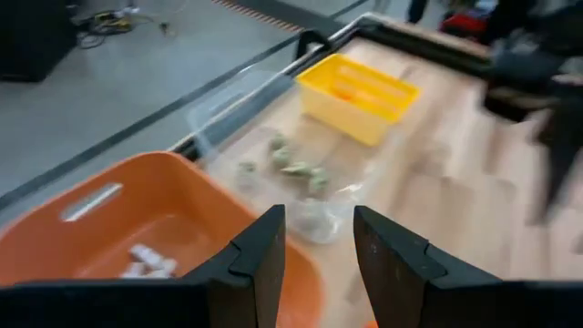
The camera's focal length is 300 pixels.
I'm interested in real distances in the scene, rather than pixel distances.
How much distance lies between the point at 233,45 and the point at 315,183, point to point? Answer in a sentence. The 3D distance between the point at 233,45 and the point at 315,183 comes to 95.1 inches.
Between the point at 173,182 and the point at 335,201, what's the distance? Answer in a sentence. Between the point at 173,182 and the point at 335,201, the distance is 7.0 inches.
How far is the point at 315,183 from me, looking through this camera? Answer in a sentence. The point at 315,183 appears at a camera distance of 13.2 inches.
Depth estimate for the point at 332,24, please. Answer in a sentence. The distance between the lens and the point at 332,24 is 115.1 inches.
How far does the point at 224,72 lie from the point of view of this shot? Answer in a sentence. The point at 224,72 is at a depth of 84.5 inches.
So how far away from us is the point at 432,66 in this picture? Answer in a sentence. The depth at the point at 432,66 is 23.7 inches.
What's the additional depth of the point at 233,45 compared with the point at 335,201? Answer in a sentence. The additional distance from the camera to the point at 233,45, beyond the point at 335,201, is 83.0 inches.
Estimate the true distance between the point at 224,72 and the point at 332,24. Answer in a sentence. The segment joining the point at 224,72 and the point at 332,24 has a length of 54.6 inches.
